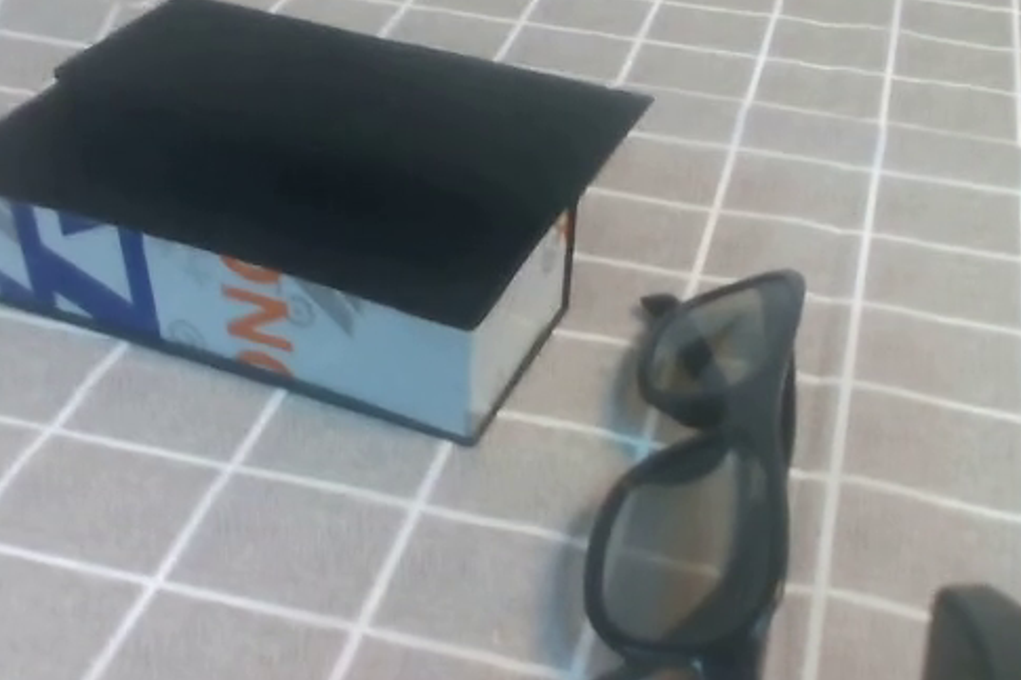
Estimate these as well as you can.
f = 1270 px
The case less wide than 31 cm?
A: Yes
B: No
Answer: A
